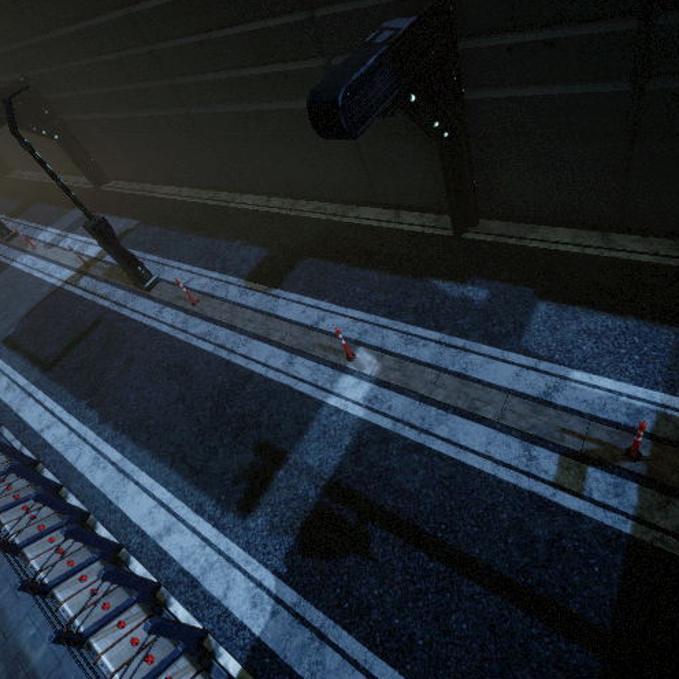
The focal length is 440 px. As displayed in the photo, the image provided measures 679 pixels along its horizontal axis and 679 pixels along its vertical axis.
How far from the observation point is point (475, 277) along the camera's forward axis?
30.6 ft

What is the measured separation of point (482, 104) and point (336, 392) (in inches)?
247

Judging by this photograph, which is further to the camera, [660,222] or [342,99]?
[660,222]

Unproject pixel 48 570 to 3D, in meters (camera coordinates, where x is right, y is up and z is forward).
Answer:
(-4.75, -3.73, 7.62)

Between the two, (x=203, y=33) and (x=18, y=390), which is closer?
(x=203, y=33)

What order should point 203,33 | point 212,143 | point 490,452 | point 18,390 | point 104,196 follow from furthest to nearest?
point 104,196
point 212,143
point 18,390
point 203,33
point 490,452

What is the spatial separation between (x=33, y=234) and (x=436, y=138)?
61.8ft

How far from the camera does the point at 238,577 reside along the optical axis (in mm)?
7211

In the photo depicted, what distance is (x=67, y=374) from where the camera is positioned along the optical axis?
1193cm

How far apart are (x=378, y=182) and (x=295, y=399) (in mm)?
6282

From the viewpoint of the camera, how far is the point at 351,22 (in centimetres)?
812

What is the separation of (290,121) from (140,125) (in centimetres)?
737

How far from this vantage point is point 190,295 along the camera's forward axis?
12.3 metres

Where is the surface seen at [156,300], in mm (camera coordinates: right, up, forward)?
(-5321, 1179, 12806)

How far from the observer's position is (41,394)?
11744mm

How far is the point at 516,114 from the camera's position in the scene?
25.8 ft

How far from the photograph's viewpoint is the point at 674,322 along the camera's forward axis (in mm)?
7288

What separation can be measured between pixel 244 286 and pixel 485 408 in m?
7.13

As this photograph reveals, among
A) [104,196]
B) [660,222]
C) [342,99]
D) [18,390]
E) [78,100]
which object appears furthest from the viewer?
[104,196]

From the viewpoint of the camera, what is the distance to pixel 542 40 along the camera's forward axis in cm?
668

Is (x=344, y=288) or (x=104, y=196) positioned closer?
(x=344, y=288)

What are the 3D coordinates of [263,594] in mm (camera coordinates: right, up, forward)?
(-1130, -3773, 6931)

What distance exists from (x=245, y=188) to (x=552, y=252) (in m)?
10.5
